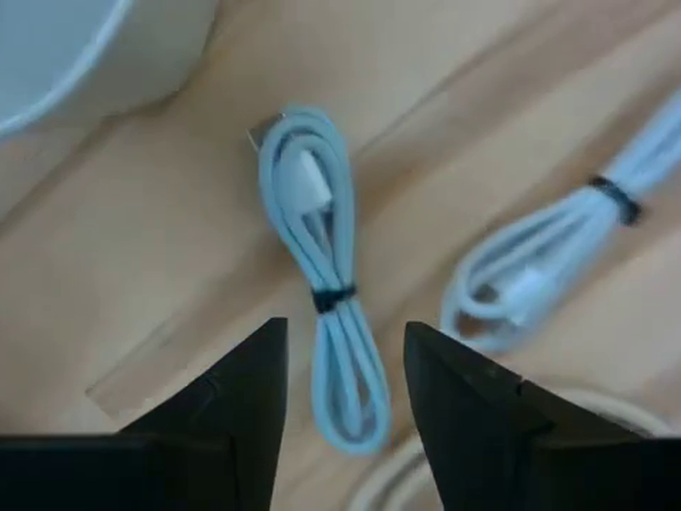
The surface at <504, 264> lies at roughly 16.5 centimeters from the camera.
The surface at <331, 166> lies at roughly 14.4 centimeters from the camera.
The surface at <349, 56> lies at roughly 14.9 centimeters from the camera.
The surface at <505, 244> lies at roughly 16.7 centimeters from the camera.
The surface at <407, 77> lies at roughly 15.4 centimeters from the camera.
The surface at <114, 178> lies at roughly 14.1 centimeters from the camera.
